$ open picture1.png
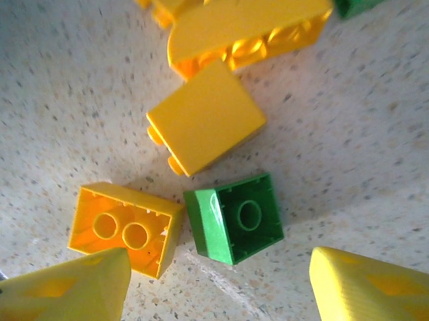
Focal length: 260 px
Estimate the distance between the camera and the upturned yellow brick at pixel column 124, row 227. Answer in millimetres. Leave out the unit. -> 123
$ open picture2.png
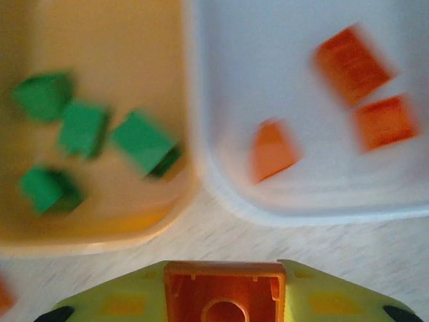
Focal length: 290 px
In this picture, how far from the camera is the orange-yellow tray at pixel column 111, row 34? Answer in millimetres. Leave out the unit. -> 247
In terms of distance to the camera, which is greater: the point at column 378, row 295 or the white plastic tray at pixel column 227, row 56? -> white plastic tray at pixel column 227, row 56
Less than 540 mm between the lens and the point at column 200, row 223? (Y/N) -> Y
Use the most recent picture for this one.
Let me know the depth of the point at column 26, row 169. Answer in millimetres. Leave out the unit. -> 231
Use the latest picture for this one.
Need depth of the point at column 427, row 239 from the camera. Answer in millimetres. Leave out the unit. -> 195
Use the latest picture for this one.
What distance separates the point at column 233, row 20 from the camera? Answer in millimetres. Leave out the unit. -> 231
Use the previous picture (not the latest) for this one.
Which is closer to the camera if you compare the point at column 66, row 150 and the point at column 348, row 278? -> point at column 348, row 278
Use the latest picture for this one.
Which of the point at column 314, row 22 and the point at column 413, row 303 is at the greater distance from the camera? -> point at column 314, row 22
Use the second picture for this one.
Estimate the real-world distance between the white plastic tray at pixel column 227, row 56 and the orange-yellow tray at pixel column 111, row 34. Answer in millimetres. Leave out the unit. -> 103
